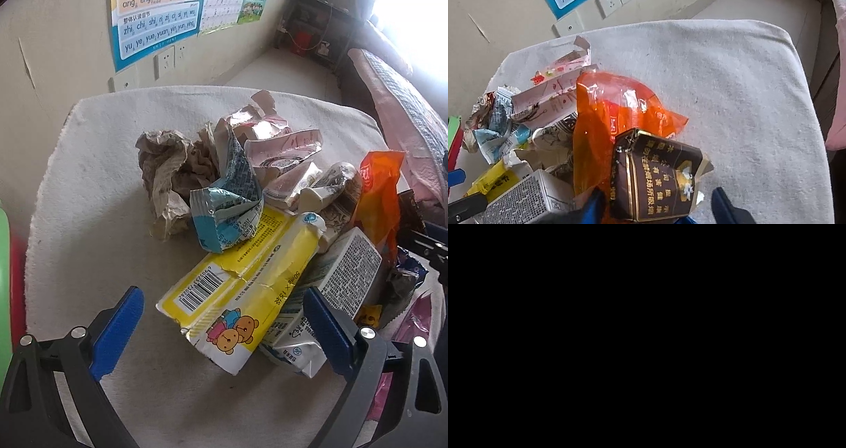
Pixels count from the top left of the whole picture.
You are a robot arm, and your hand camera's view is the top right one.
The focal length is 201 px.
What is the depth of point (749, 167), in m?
0.165
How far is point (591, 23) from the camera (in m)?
0.568
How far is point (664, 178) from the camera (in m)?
0.118
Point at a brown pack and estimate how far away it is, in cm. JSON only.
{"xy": [656, 176], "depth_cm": 11.4}
